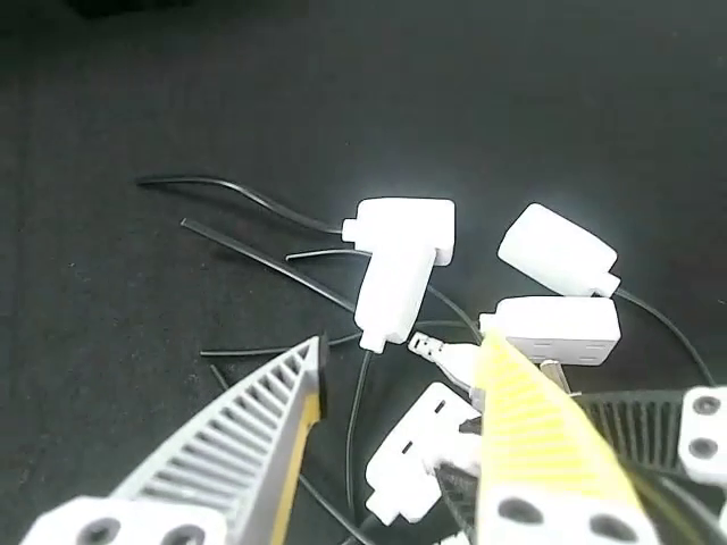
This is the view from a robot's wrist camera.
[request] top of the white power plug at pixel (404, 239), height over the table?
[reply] Its top is 1.5 in up.
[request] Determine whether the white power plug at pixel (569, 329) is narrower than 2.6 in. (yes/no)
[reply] Yes.
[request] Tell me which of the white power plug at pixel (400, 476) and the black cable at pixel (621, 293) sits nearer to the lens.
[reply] Looks like the white power plug.
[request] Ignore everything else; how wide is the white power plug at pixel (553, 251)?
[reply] Around 1.3 in across.
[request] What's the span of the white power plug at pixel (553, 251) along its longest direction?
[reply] It measures roughly 2.2 in.
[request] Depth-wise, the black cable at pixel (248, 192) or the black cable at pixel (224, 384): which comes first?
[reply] The black cable at pixel (224, 384) is closer.
